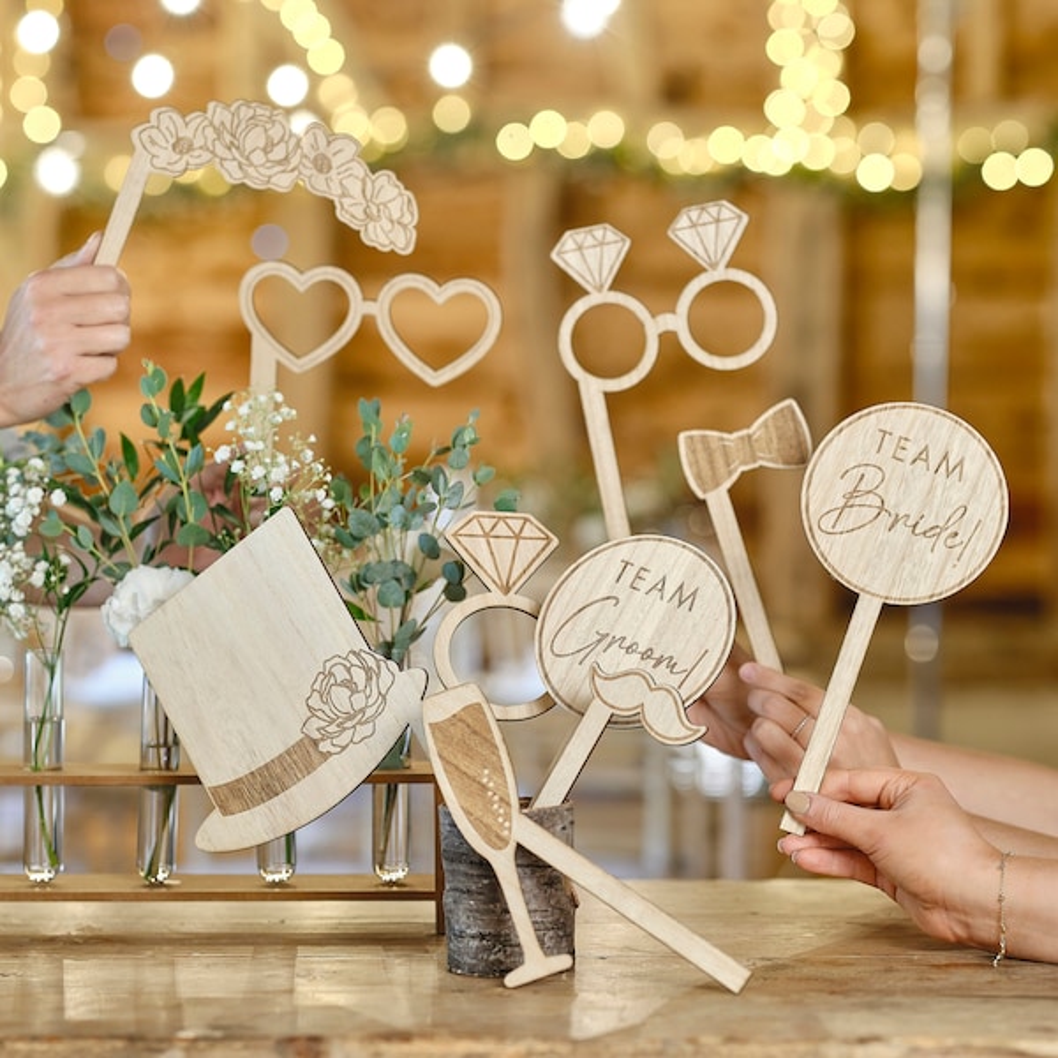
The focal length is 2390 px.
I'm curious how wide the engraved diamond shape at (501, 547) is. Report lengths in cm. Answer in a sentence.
The engraved diamond shape at (501, 547) measures 6.6 cm across.
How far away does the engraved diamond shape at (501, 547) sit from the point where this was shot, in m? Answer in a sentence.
The engraved diamond shape at (501, 547) sits 1.496 m from the camera.
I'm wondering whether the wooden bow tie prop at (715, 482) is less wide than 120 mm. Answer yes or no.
yes
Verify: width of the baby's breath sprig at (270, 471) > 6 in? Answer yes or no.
no
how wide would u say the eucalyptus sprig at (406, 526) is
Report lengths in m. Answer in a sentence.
The span of the eucalyptus sprig at (406, 526) from edge to edge is 0.115 m.
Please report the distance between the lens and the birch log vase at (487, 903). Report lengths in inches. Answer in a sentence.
Relative to the camera, the birch log vase at (487, 903) sits at a depth of 57.8 in.
